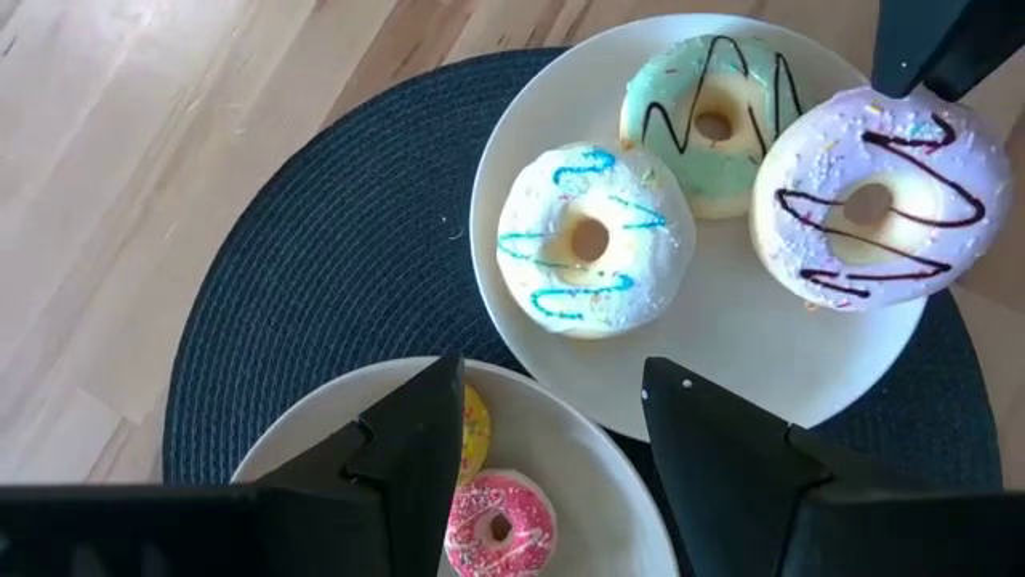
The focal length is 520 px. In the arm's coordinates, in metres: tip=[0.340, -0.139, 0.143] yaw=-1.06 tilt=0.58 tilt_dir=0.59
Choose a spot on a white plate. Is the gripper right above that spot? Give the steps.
White plate: pixel (803, 361)
Spot straight below the gripper: (557, 399)
Offset right in the picture ~ 0.111 m
Offset up in the picture ~ 0.016 m
Picture right, in the arm's axes = (cos(yaw), sin(yaw)) = (cos(-1.06), sin(-1.06)) = (0.489, -0.872)
Picture up, in the arm's axes = (-sin(yaw), cos(yaw)) = (0.872, 0.489)
Move = offset right * picture right + offset up * picture up = 0.111 * (0.489, -0.872) + 0.016 * (0.872, 0.489) = (0.068, -0.089) m
Target = tip + move = (0.340, -0.139) + (0.068, -0.089) = (0.408, -0.228) m
Distance to move = sqrt(0.068**2 + (-0.089)**2) = 0.112 m
Lined up (within 0.02 m)? 0.112 >= 0.02, so no
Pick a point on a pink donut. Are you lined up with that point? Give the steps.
Pink donut: pixel (500, 534)
Spot straight below the gripper: (557, 399)
Offset right in the picture ~ -0.025 m
Offset up in the picture ~ -0.055 m
Picture right, in the arm's axes = (cos(yaw), sin(yaw)) = (cos(-1.06), sin(-1.06)) = (0.489, -0.872)
Picture up, in the arm's axes = (-sin(yaw), cos(yaw)) = (0.872, 0.489)
Move = offset right * picture right + offset up * picture up = -0.025 * (0.489, -0.872) + (-0.055) * (0.872, 0.489) = (-0.060, -0.005) m
Target = tip + move = (0.340, -0.139) + (-0.060, -0.005) = (0.280, -0.144) m
Distance to move = sqrt((-0.060)**2 + (-0.005)**2) = 0.060 m
Lined up (within 0.02 m)? 0.060 >= 0.02, so no
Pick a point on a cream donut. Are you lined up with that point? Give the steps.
Cream donut: pixel (913, 145)
Spot straight below the gripper: (557, 399)
Offset right in the picture ~ 0.122 m
Offset up in the picture ~ 0.082 m
Picture right, in the arm's axes = (cos(yaw), sin(yaw)) = (cos(-1.06), sin(-1.06)) = (0.489, -0.872)
Picture up, in the arm's axes = (-sin(yaw), cos(yaw)) = (0.872, 0.489)
Move = offset right * picture right + offset up * picture up = 0.122 * (0.489, -0.872) + 0.082 * (0.872, 0.489) = (0.131, -0.066) m
Target = tip + move = (0.340, -0.139) + (0.131, -0.066) = (0.471, -0.205) m
Distance to move = sqrt(0.131**2 + (-0.066)**2) = 0.147 m
Lined up (within 0.02 m)? 0.147 >= 0.02, so no
